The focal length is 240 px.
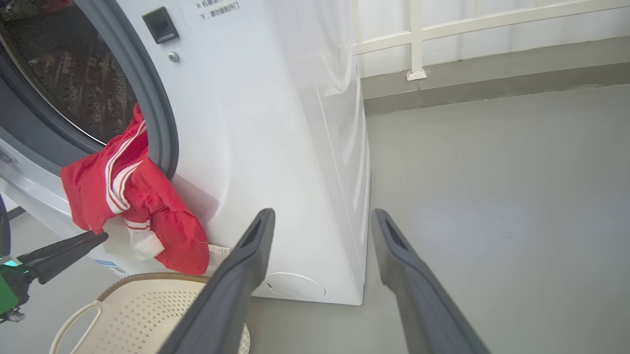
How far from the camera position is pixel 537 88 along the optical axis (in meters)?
0.686

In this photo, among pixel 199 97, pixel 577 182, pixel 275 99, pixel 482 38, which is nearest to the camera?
pixel 275 99

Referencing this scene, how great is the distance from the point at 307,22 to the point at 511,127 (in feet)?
2.223

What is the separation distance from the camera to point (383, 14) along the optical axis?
71.6 cm

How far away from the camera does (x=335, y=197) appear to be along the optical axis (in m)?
0.244

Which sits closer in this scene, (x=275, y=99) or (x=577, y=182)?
(x=275, y=99)

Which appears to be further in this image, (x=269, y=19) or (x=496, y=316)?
(x=496, y=316)

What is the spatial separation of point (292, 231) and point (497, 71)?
833 millimetres

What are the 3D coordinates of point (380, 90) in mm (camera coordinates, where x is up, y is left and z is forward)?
(290, -222, 814)

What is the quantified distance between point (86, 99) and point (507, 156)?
88.1cm

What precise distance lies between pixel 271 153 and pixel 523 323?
0.421 m

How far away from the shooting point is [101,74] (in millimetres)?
458

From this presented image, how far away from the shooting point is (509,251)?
1.335ft

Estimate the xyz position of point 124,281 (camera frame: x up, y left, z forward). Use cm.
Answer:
(-18.1, 32.5, 40.3)

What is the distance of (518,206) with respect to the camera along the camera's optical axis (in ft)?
1.510

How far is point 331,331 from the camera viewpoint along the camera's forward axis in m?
0.379

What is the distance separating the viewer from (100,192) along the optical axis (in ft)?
0.905
